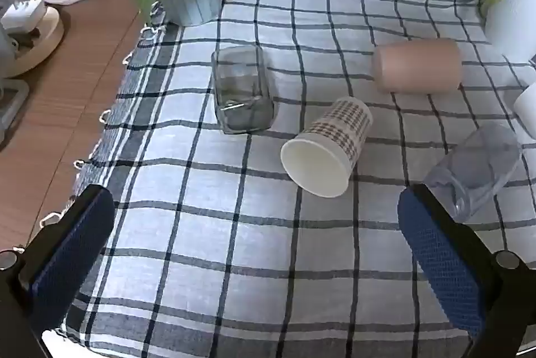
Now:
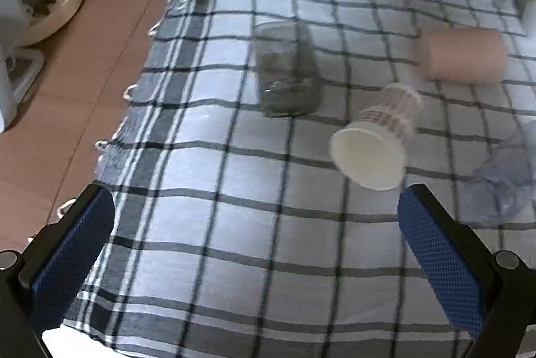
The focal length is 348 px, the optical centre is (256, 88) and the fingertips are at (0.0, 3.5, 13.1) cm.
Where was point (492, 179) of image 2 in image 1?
[442, 183]
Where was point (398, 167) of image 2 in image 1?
[344, 175]
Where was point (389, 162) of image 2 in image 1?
[335, 170]
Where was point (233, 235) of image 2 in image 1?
[194, 242]
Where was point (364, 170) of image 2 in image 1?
[313, 179]
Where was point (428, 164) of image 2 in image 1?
[382, 171]
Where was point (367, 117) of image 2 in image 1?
[313, 129]
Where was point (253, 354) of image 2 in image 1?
[213, 351]
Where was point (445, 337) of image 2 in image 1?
[403, 337]
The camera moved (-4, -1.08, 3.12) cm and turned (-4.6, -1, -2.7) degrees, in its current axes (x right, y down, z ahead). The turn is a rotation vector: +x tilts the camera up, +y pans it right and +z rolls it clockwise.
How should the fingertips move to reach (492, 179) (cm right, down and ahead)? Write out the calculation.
Same point in image 1: (442, 183)
Lens distortion: too large to triangulate
Depth ≈ 24.9 cm
Right of the camera ≈ 21.0 cm
Down from the camera ≈ 8.1 cm
Offset = (right, down, depth) - fingertips = (21.0, 8.1, 24.9) - (0.0, 3.5, 13.1) = (21.0, 4.6, 11.8) cm
Between the fingers? no
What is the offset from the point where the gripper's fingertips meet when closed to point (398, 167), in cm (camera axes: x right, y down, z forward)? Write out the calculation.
Same point in image 1: (344, 175)
Lens distortion: too large to triangulate
Depth ≈ 27.0 cm
Right of the camera ≈ 12.0 cm
Down from the camera ≈ 6.7 cm
Offset = (right, down, depth) - fingertips = (12.0, 6.7, 27.0) - (0.0, 3.5, 13.1) = (12.0, 3.2, 13.9) cm
Between the fingers? no
